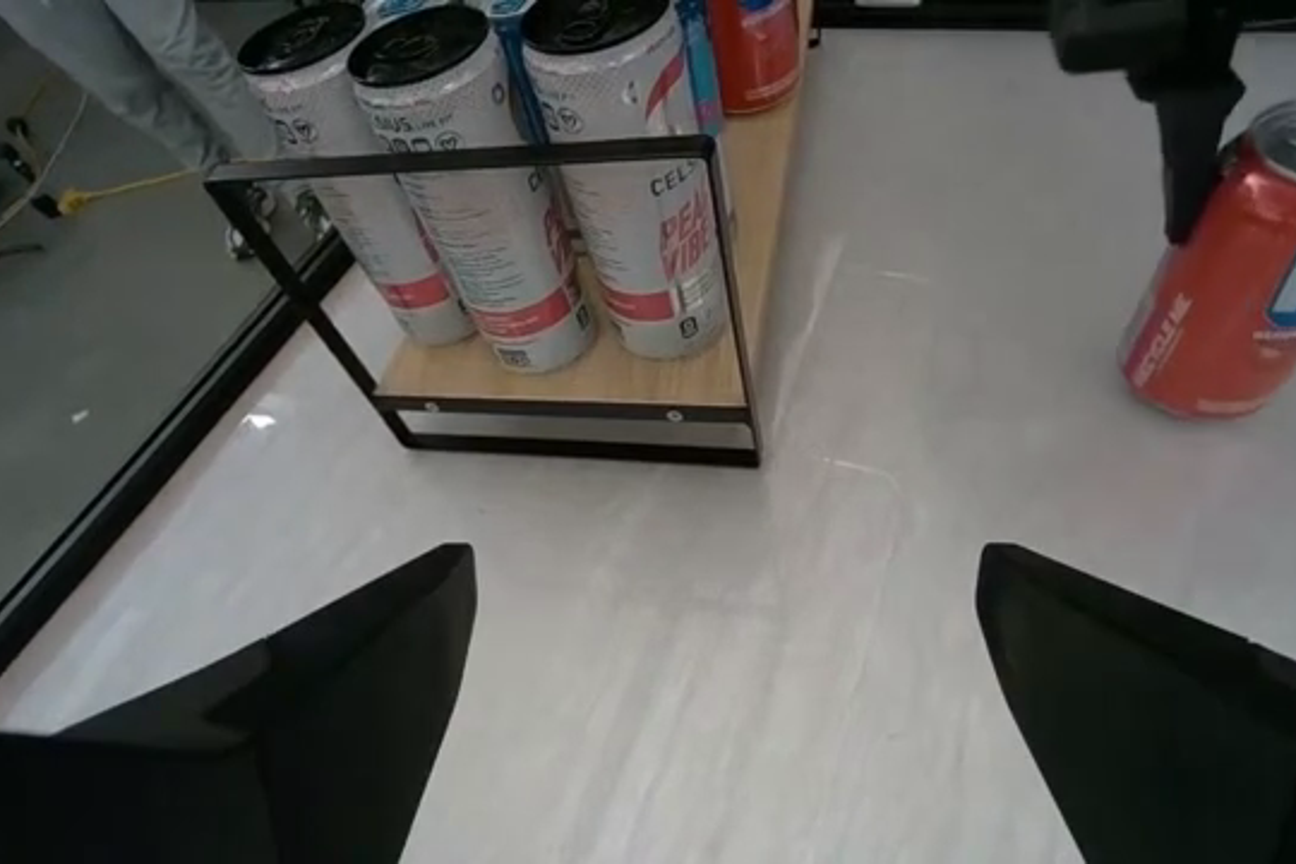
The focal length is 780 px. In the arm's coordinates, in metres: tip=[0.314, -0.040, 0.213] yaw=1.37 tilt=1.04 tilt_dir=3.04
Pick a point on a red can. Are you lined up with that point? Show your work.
Red can: at (750, 63)
Spot straight below the gripper: below the picture
Error right in the picture ≈ 0.029 m
Error up in the picture ≈ 0.397 m
Picture right, in the arm's axes = (cos(yaw), sin(yaw)) = (cos(1.37), sin(1.37)) = (0.199, 0.980)
Picture up, in the arm's axes = (-sin(yaw), cos(yaw)) = (-0.980, 0.199)
Move = error right × picture right + error up × picture up = 0.029 × (0.199, 0.980) + 0.397 × (-0.980, 0.199) = (-0.383, 0.107) m
Goal = tip + move = (0.314, -0.040) + (-0.383, 0.107) = (-0.069, 0.067) m
Length of the move = √((-0.383)² + 0.107²) = 0.398 m
Lined up (within 0.02 m)? 0.398 ≥ 0.02, so no
